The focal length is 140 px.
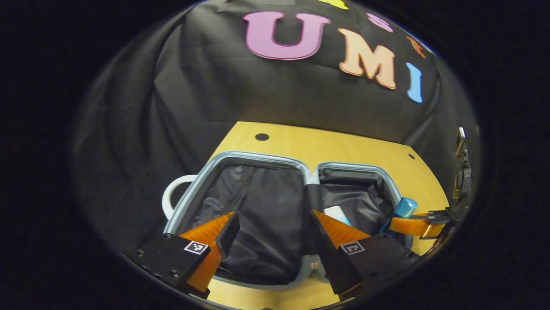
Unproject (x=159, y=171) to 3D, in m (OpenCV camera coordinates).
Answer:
(-0.601, 0.079, 0.529)

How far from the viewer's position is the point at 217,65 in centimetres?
40.3

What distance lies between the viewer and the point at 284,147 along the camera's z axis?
19.12 inches

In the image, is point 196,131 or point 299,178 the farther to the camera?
point 196,131

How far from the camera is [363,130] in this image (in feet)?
1.929

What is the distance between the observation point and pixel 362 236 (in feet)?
0.239

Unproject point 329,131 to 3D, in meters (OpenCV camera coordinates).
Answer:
(0.259, -0.139, 0.606)

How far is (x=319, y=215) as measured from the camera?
123 millimetres

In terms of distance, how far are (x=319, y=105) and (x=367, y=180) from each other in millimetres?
393

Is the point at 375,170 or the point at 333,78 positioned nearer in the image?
the point at 375,170

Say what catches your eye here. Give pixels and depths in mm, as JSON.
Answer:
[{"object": "small suitcase", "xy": [240, 156], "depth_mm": 320}]

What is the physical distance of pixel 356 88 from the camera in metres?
0.439

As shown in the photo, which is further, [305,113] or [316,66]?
[305,113]

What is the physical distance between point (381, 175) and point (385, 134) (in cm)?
48.4

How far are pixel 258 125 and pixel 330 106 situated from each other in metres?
0.336

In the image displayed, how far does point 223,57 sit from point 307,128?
51.9 cm

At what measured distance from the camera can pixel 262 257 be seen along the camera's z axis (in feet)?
0.556

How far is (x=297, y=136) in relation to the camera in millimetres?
550
